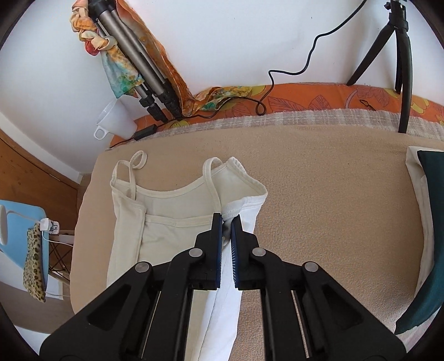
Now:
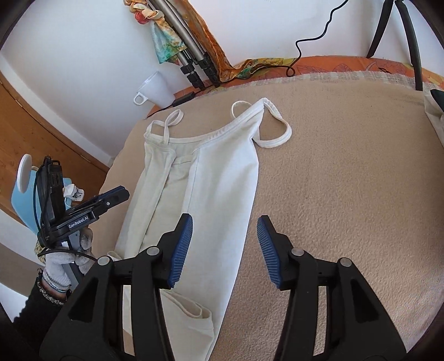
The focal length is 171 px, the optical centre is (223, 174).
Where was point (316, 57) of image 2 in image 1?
[290, 85]
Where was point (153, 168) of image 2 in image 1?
[126, 227]
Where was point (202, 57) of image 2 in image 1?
[161, 91]
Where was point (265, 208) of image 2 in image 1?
hidden
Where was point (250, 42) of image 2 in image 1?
[215, 68]
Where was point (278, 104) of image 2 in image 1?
[247, 160]
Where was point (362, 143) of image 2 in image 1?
[332, 215]
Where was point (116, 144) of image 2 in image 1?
[83, 162]
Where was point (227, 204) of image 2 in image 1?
hidden
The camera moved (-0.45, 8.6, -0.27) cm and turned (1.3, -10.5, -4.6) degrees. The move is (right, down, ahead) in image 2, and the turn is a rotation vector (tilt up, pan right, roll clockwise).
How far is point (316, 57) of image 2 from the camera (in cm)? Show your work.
Same point in image 1: (290, 85)
Lens distortion: too large to triangulate
Depth ≈ 23.7 cm
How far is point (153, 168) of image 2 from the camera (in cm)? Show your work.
Same point in image 1: (126, 227)
Lens distortion: too large to triangulate
Depth ≈ 25.2 cm
